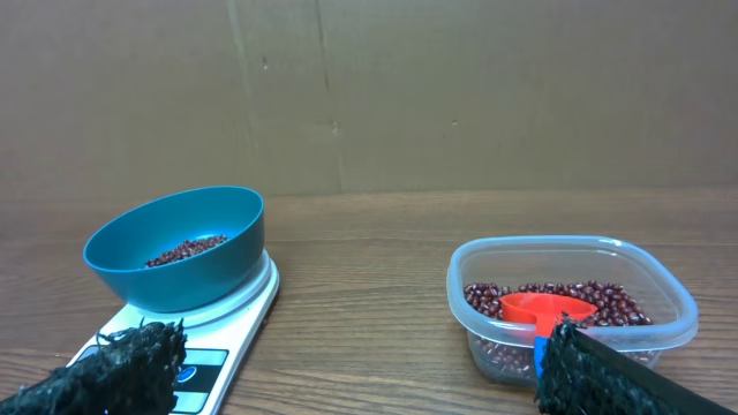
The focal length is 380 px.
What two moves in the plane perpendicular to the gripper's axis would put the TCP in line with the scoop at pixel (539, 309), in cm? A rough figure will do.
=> To center the scoop at pixel (539, 309) on the tool axis, the gripper moves 13 cm right and 11 cm down.
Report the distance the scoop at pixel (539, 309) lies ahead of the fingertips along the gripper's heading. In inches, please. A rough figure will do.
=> The fingertips would draw even with the scoop at pixel (539, 309) after a forward move of 6 in.
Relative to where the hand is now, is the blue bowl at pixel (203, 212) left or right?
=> To line up with the blue bowl at pixel (203, 212), the gripper must shift left.
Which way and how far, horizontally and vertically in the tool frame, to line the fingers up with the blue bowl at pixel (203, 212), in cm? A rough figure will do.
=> The alignment correction needed for the blue bowl at pixel (203, 212) in gripper coordinates is 20 cm left and 12 cm down.
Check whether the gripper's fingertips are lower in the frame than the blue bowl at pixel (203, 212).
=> Yes.
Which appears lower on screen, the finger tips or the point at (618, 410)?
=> The point at (618, 410) is lower in the picture.
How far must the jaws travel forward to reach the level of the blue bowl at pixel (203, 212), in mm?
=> The forward distance from the fingertips along the gripper's pointing direction to the blue bowl at pixel (203, 212) is 330 mm.
